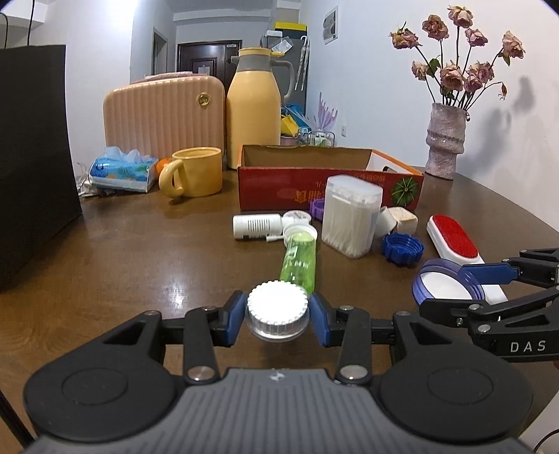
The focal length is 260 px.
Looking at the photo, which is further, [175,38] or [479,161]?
[175,38]

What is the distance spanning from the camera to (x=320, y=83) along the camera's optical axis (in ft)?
7.726

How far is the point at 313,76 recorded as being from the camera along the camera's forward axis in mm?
2512

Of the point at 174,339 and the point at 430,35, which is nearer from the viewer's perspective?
the point at 174,339

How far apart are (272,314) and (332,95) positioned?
2.384 meters

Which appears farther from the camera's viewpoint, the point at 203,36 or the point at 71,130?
the point at 203,36

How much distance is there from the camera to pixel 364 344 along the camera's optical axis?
75 millimetres

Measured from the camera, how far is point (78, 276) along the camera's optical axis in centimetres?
23.8

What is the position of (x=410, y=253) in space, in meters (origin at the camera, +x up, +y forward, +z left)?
(-0.023, 0.272, -0.151)

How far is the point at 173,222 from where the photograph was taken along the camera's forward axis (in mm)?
365

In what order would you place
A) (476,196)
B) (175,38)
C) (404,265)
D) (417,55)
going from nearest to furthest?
(404,265)
(476,196)
(417,55)
(175,38)

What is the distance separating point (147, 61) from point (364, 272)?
348.5 centimetres

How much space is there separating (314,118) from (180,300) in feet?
9.127

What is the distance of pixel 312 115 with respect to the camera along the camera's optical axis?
269.9cm

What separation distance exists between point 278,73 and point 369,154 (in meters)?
2.695

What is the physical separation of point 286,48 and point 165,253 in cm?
313.7

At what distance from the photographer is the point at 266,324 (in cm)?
13.3

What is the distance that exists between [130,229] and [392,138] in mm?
1406

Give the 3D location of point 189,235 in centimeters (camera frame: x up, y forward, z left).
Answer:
(-0.3, 33.4, 11.9)

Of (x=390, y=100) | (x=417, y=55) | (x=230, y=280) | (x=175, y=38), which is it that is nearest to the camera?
(x=230, y=280)

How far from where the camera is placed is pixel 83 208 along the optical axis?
1.345 feet

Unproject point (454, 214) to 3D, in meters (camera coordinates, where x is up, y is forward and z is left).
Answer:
(0.037, 0.439, -0.353)

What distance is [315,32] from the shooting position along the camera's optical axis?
2.249 meters
